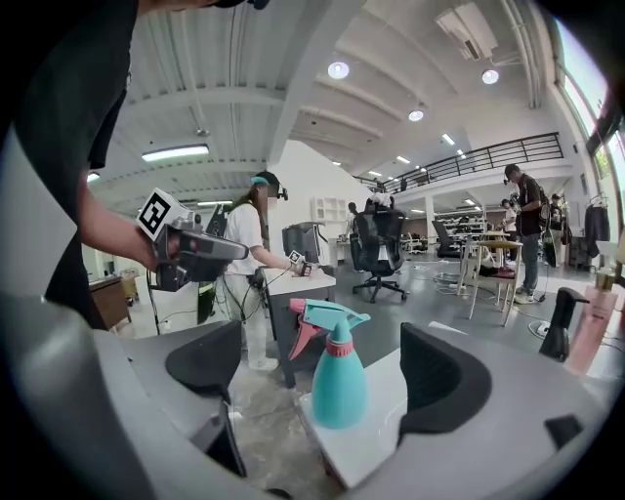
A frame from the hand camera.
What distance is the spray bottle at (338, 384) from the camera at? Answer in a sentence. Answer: Its depth is about 144 mm.
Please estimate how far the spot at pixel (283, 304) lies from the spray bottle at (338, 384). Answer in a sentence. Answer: My estimate is 722 mm.
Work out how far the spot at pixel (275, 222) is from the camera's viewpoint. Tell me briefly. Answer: Maybe 3030 mm.
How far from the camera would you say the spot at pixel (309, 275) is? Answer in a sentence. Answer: The depth is 1063 mm.
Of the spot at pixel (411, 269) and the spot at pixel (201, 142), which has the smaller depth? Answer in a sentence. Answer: It's the spot at pixel (201, 142).
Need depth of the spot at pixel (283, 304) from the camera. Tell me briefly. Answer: Depth: 821 mm.
